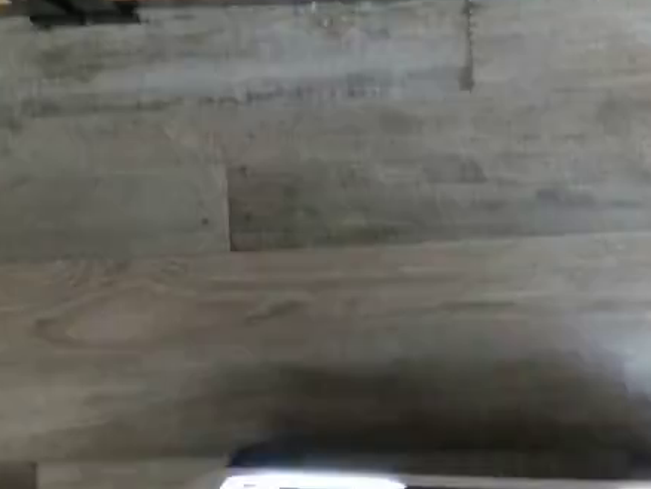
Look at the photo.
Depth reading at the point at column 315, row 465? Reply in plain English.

Depth: 85.5cm.

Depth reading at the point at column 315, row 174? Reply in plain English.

Depth: 85.9cm.

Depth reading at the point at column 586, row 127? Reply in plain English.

Depth: 83.4cm.

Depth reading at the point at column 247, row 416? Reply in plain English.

Depth: 86.4cm.

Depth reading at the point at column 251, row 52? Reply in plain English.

Depth: 86.9cm.

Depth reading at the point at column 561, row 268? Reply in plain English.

Depth: 83.4cm.

